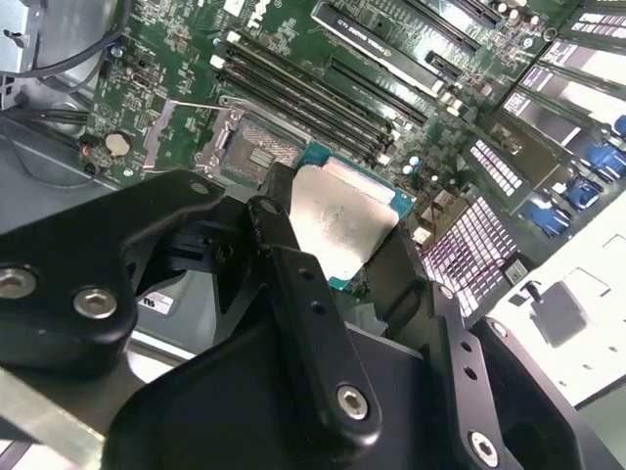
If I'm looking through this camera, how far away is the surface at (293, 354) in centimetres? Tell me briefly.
Approximately 6.9 centimetres.

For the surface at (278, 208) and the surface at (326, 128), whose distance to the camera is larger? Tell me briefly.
That's the surface at (326, 128).

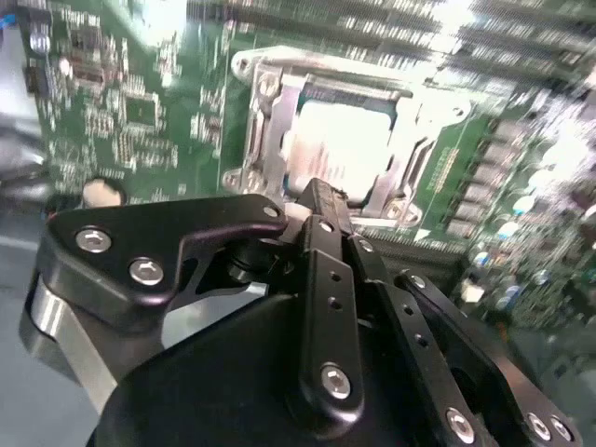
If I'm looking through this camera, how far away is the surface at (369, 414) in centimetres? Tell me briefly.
Approximately 6.8 centimetres.

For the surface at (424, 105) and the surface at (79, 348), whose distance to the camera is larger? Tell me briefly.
That's the surface at (424, 105).

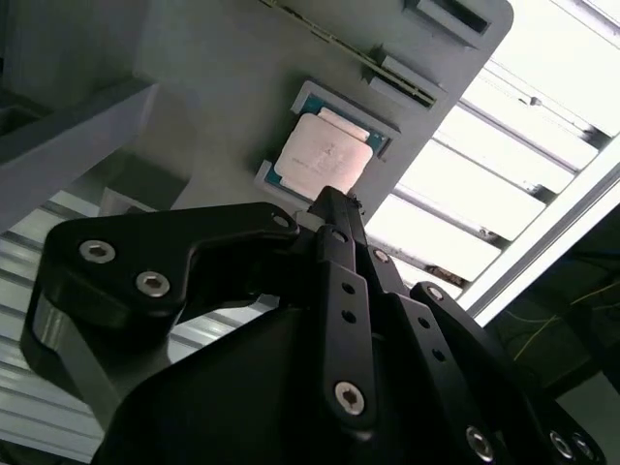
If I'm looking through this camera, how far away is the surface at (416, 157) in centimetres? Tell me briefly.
Approximately 21.7 centimetres.

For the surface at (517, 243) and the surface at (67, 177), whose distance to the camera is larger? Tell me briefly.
That's the surface at (517, 243).

